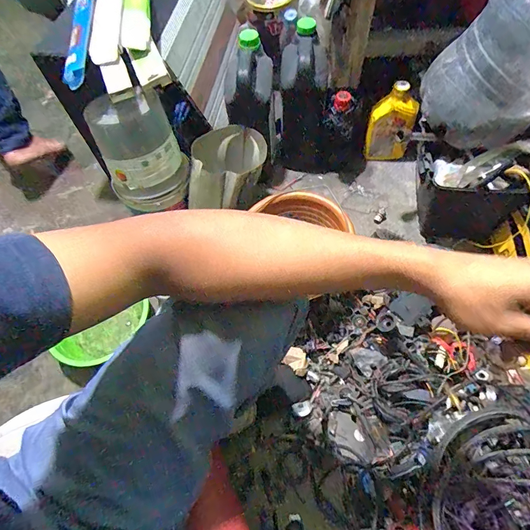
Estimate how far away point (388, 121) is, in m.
0.949
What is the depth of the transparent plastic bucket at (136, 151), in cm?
74.2
